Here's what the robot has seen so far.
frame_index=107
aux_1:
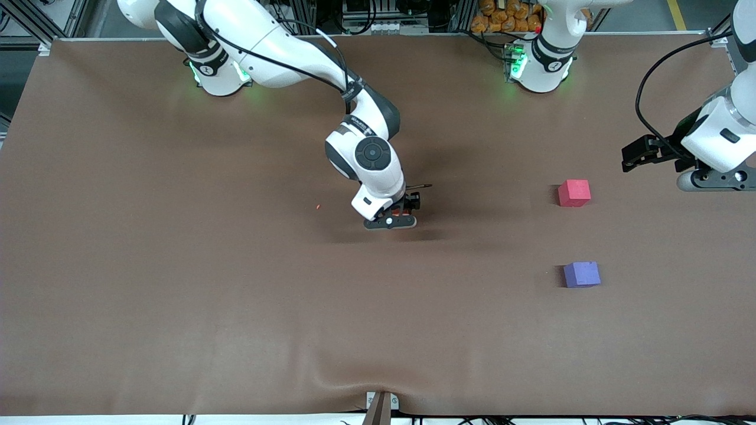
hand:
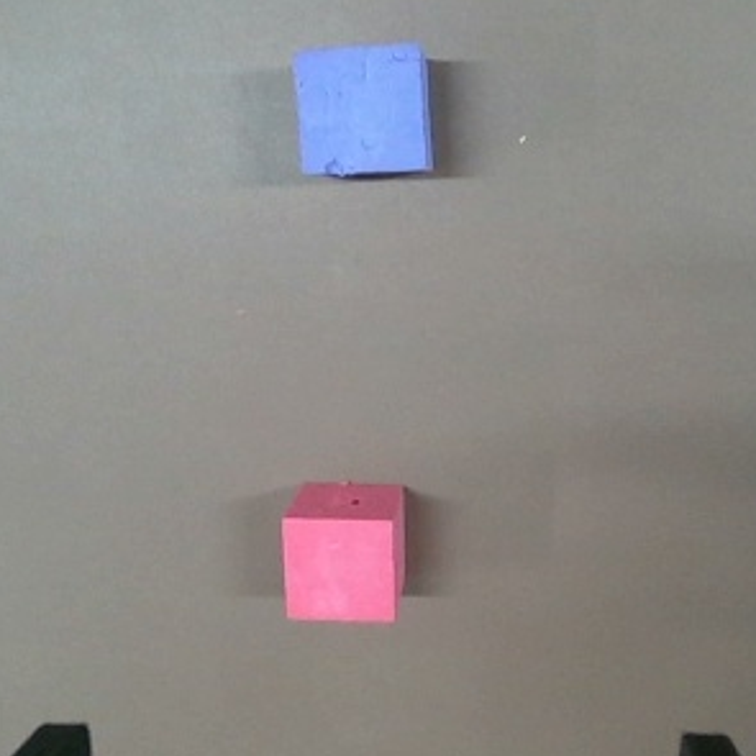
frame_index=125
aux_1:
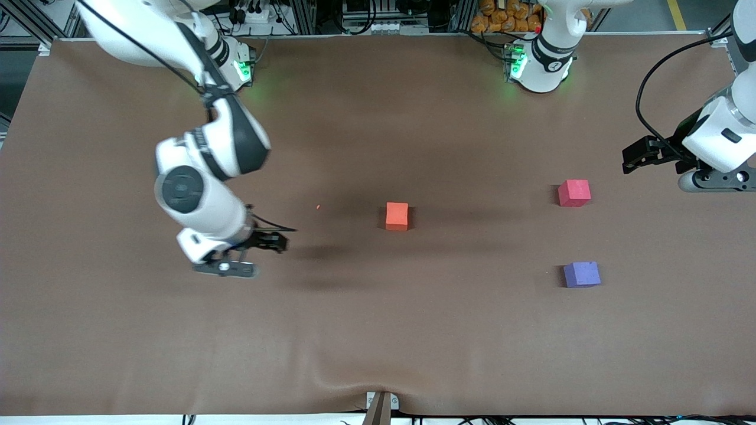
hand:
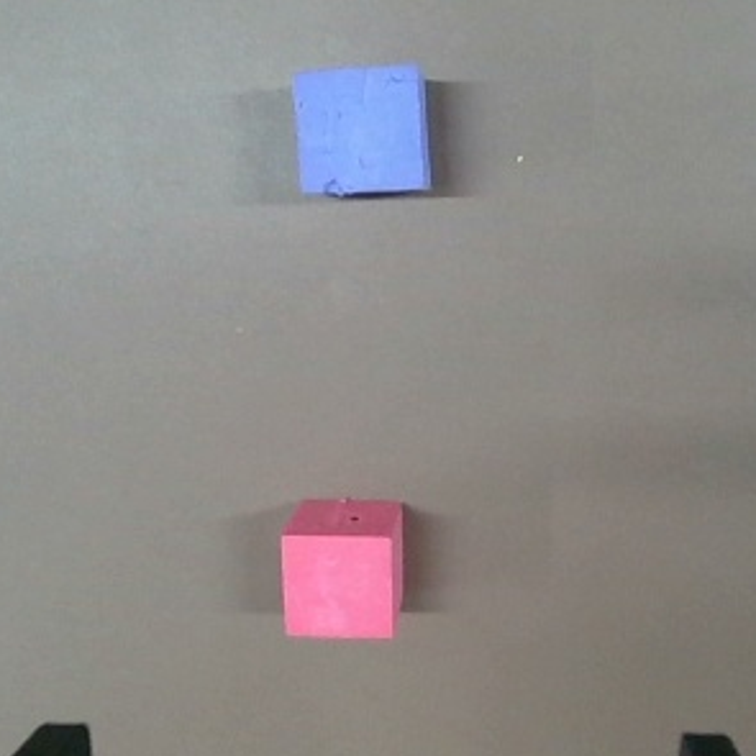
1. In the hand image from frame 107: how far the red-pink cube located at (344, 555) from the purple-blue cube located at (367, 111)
around 9.0 inches
